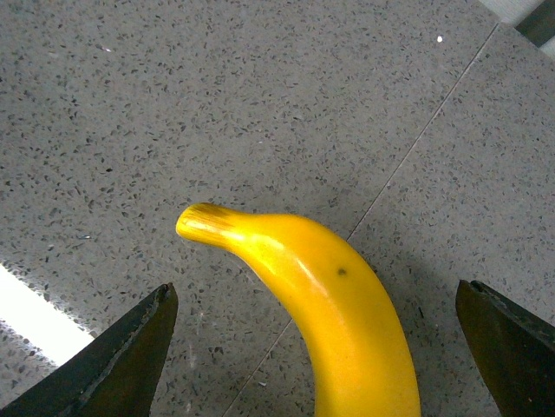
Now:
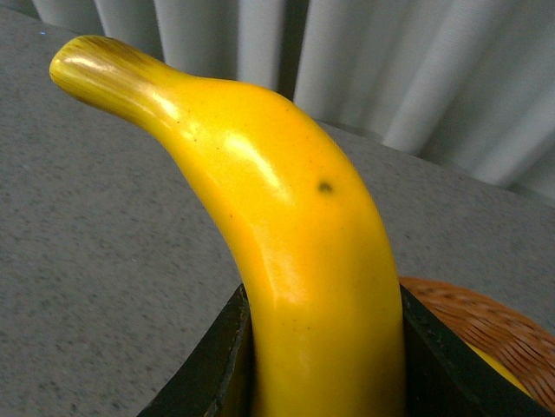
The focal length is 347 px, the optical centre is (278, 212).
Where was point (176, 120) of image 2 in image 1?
moved
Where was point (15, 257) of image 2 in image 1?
[84, 239]
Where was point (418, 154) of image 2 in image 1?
out of view
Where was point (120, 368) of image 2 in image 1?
out of view
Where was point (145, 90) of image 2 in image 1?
moved
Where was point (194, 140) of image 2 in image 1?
moved
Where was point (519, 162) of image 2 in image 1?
out of view
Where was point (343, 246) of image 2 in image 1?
moved
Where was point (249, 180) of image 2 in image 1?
moved
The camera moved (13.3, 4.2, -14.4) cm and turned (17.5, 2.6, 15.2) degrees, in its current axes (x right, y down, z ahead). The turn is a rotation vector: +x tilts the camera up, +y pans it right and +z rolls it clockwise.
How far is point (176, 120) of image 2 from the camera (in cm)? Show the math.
In image 1: it moved, so can't triangulate
Depth ≈ 8.3 cm
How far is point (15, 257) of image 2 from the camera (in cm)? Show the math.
In image 1: (84, 239)
Lens distortion: small
Without the rotation = (84, 239) rotated by (-17.5, -2.6, -15.2) degrees = (73, 414)
Parallax in y = 414 - 257 = 157 px
Pixels from centre = 414 - 212 = 202 px
Depth = (focal length * move down - pixels from centre * move ahead) / parallax = (347 * 4.2 - 202 * (-14.4)) / 157 = (1457.4 - (-2908.8)) / 157 = 4366.2 / 157 = 27.8 cm
